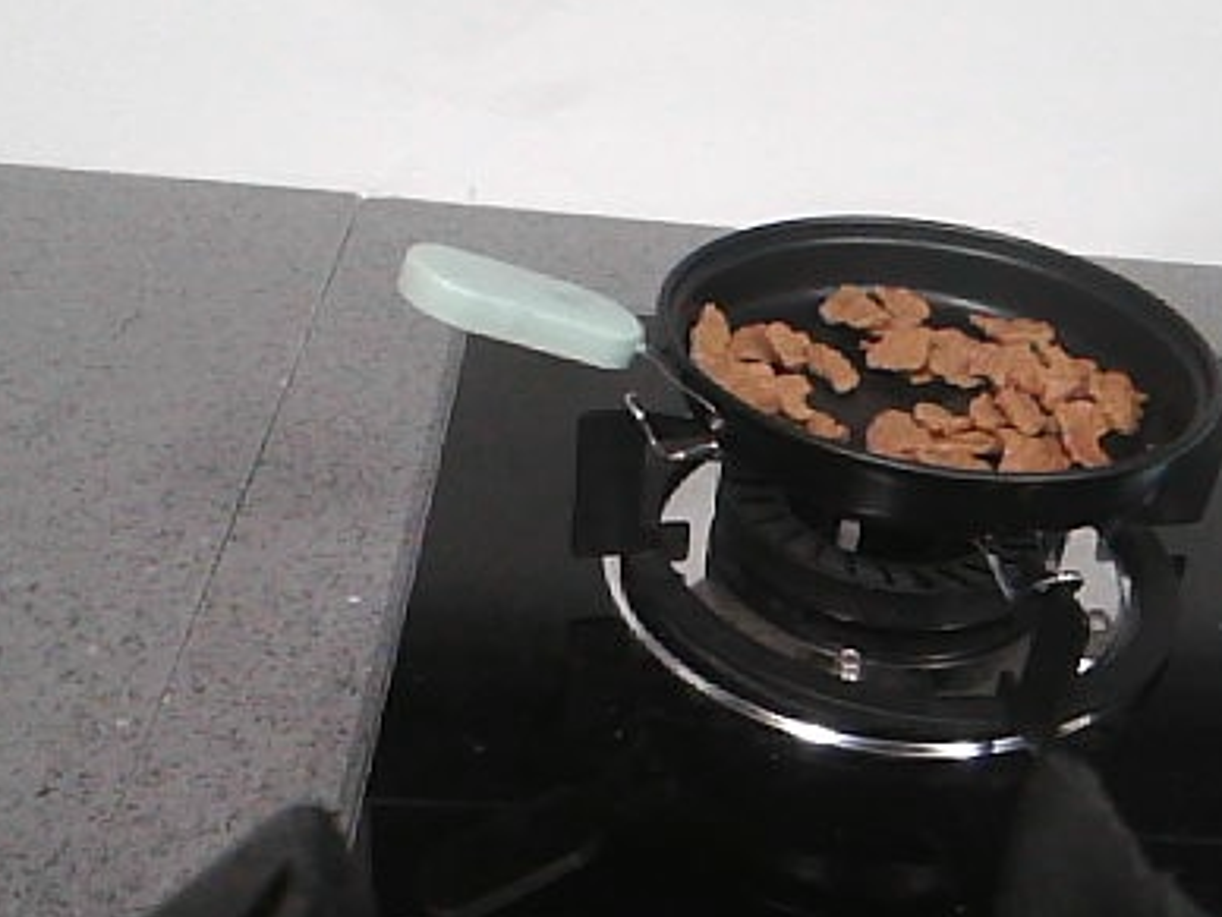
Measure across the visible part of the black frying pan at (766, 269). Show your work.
Actual size ≈ 21.5 cm
Opposite edges: (405, 273), (1208, 433)
Apparent size = √((1208 - 405)² + (433 - 273)²) = 819 px
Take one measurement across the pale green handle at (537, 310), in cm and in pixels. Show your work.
Actual size ≈ 6.2 cm
Opposite edges: (402, 274), (642, 338)
Apparent size = √((642 - 402)² + (338 - 274)²) = 248 px
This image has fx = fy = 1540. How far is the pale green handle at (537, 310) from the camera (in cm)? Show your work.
Distance = focal length × actual size / apparent size = 1540 × 6.2 / 248 = 38.5 cm
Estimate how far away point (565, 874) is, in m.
0.385
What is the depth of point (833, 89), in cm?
68.0
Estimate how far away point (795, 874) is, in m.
0.392
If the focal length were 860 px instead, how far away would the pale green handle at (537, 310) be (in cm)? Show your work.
Distance = focal length × actual size / apparent size = 860 × 6.2 / 248 = 21.5 cm
